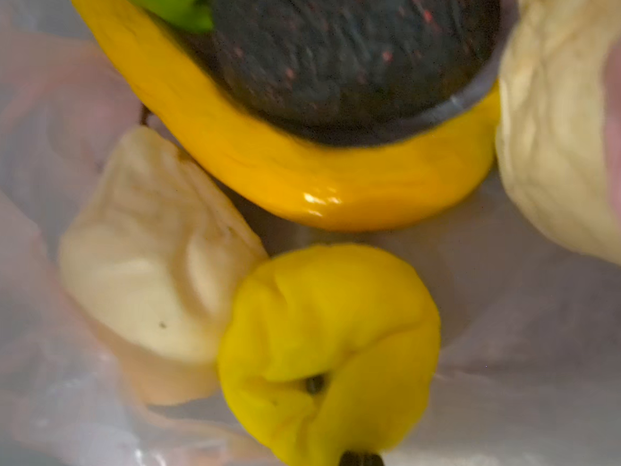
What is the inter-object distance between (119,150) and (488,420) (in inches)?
6.36

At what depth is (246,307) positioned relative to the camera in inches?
4.37

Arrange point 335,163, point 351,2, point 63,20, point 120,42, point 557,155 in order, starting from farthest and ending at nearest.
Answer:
1. point 63,20
2. point 120,42
3. point 335,163
4. point 351,2
5. point 557,155

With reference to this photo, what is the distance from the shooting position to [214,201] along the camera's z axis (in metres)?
0.131

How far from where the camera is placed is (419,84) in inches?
3.96

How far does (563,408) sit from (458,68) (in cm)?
11.8

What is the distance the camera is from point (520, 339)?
0.121 m

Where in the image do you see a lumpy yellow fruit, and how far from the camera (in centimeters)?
[329, 356], 9.9 centimeters

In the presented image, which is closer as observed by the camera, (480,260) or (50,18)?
(480,260)

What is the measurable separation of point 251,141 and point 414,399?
9.2 cm

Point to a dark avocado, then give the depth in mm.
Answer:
(350,41), 97 mm

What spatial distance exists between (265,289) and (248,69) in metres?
0.059

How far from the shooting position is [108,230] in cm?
12.1

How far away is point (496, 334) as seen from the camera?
12.5 cm

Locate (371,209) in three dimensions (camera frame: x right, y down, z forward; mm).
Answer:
(20, -7, 116)

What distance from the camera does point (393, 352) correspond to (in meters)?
0.097

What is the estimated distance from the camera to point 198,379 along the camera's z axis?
0.126m

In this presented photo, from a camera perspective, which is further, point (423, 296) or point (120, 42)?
point (120, 42)

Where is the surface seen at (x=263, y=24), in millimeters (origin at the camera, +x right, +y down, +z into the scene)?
(-11, -52, 105)
